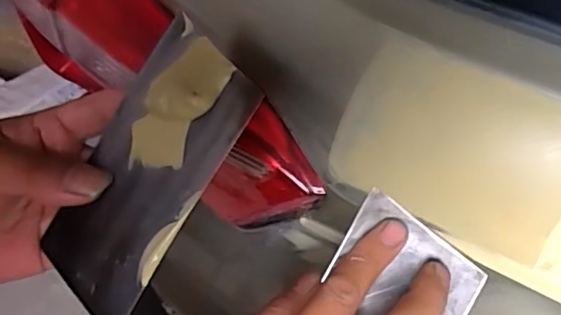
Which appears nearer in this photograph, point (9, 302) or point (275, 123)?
point (275, 123)

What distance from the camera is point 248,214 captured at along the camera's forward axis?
379 millimetres

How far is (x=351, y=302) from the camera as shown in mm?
253

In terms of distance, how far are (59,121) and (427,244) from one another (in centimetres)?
20.1

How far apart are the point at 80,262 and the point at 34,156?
56 millimetres

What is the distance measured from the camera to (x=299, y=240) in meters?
0.36

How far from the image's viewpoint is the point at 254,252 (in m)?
0.42

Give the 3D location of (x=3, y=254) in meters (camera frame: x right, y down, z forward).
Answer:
(-0.136, 0.047, 0.293)

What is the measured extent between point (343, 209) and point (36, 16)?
0.29 m

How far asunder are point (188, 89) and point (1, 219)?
123 millimetres

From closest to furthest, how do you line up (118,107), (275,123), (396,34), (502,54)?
1. (502,54)
2. (396,34)
3. (118,107)
4. (275,123)

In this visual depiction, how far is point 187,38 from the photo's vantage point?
266mm

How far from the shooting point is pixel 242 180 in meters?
0.34

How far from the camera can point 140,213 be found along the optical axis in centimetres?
25.7

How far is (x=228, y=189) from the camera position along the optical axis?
359 millimetres

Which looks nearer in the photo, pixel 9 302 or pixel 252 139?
pixel 252 139

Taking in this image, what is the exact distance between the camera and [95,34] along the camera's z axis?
14.69 inches

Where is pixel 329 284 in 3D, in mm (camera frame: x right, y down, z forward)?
(25, 61, 256)

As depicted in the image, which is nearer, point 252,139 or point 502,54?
point 502,54

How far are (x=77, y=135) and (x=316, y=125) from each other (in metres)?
0.12

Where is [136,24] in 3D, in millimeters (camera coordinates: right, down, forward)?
(-93, -90, 360)

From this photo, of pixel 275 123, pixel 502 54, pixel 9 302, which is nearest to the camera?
pixel 502 54

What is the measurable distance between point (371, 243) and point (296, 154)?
72 mm
